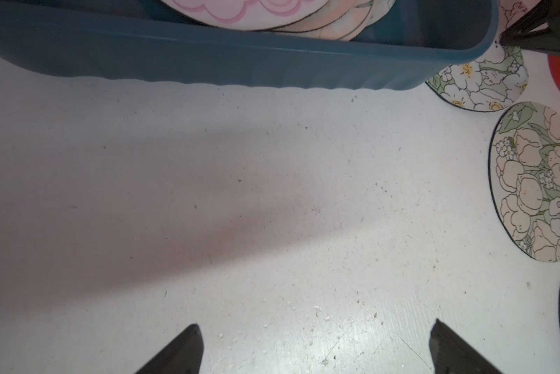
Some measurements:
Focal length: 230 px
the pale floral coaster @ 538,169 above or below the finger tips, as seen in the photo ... above
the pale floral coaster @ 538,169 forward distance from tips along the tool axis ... 20.6 cm
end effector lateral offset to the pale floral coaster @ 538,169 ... 27.1 cm right
